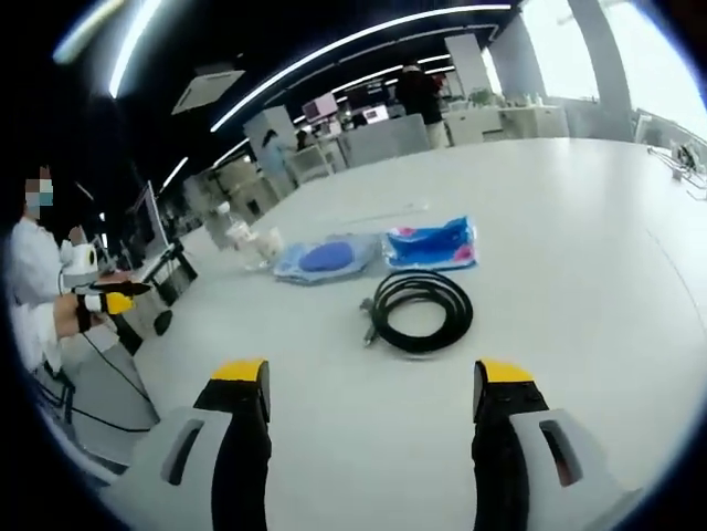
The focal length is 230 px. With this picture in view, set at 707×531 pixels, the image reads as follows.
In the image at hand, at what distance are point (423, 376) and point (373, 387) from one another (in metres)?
0.05

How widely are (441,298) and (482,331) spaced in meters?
0.07

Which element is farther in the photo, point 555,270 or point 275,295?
point 275,295

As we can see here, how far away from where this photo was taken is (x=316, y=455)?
15.3cm

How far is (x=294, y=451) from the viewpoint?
15.9 centimetres

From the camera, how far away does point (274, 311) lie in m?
0.36

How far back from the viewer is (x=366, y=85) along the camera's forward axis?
2.73 metres

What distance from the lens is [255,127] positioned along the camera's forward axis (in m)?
4.36

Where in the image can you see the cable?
[422, 312]

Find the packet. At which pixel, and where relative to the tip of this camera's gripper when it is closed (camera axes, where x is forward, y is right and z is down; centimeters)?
(431,243), offset (20.9, 8.3, -7.6)

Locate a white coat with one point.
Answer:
[33,288]

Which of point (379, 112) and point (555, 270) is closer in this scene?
point (555, 270)

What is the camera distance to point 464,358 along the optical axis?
0.19 metres

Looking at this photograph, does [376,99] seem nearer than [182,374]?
No

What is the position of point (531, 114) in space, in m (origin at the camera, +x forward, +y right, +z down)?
(2.031, 2.128, -1.859)

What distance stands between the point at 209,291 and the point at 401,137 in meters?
1.12

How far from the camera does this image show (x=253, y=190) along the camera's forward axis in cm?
435.9

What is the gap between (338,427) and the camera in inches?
6.88

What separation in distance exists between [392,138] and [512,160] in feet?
2.44

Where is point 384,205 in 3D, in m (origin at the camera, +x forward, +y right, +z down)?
(0.564, 0.043, -0.130)
